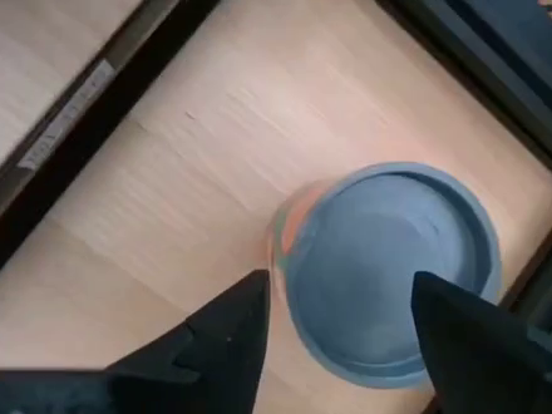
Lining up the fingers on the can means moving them 15 mm to the right and 4 mm up.
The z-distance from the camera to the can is 116 mm.
